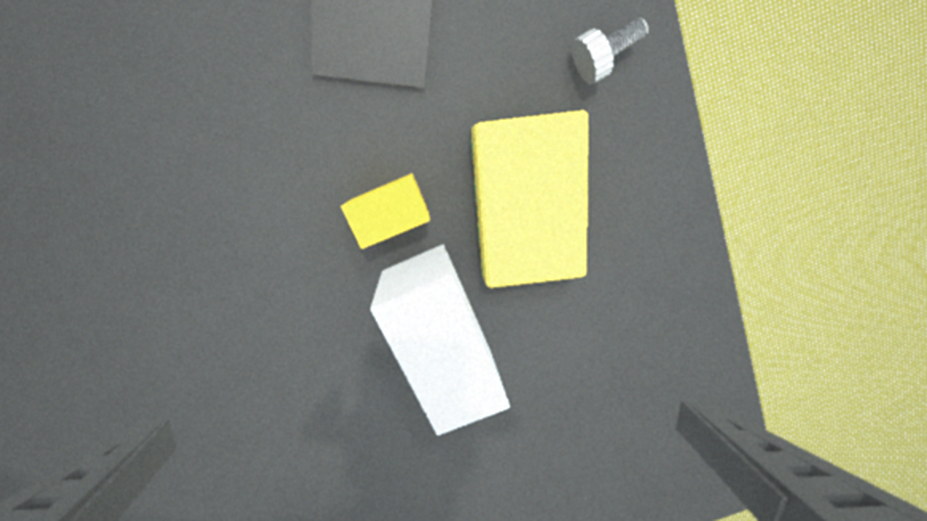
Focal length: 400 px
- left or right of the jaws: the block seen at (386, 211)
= left
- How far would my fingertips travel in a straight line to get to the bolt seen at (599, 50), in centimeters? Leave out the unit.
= 25.0
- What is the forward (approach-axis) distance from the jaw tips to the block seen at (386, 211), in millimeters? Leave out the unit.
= 189
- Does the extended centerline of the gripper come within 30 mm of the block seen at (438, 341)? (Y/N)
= N
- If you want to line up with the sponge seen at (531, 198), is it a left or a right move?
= right
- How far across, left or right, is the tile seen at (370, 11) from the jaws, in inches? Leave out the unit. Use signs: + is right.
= -1.2
